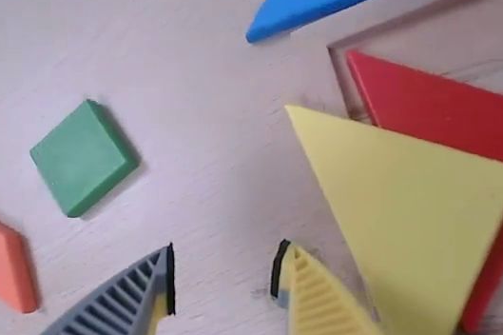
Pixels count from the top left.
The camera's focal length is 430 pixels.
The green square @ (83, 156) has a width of 1.5 inches.
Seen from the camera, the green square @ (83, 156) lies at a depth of 6.9 inches.
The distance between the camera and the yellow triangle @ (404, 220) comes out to 5.4 inches.
